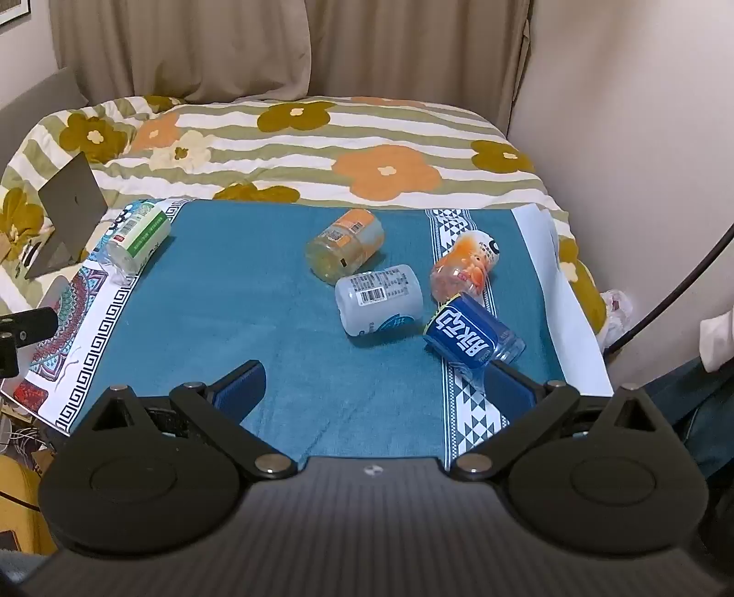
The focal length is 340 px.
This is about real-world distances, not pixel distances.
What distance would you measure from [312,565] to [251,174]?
95.2 centimetres

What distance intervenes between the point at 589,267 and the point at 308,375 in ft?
2.783

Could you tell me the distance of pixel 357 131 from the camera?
3.231ft

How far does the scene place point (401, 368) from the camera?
13.15 inches

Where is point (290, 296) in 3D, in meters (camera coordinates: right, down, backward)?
(-0.092, 0.011, -0.384)

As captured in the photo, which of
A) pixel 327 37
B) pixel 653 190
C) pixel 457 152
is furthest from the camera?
pixel 327 37

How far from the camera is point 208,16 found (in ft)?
3.054

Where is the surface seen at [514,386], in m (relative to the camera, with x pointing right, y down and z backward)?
(0.047, 0.033, -0.102)

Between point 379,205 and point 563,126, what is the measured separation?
2.200ft

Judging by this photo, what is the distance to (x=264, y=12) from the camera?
3.084 feet

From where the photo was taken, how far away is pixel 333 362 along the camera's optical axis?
335 mm

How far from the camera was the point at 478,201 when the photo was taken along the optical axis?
76.9cm

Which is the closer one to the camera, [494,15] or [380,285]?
[380,285]

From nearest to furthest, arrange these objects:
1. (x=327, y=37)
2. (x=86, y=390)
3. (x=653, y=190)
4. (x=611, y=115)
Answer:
(x=86, y=390), (x=653, y=190), (x=611, y=115), (x=327, y=37)

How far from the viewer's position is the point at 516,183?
81.3 cm

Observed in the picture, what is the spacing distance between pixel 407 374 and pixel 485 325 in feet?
0.299

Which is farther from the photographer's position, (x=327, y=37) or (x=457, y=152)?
(x=327, y=37)

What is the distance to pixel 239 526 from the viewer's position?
0.133 ft

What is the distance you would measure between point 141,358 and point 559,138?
3.873ft

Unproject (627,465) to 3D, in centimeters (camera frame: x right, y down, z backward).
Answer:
(4.9, 3.5, -4.5)

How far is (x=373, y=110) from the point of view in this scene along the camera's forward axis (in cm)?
107.4

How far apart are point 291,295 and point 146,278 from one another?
21.0cm

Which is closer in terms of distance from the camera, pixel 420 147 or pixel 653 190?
pixel 653 190
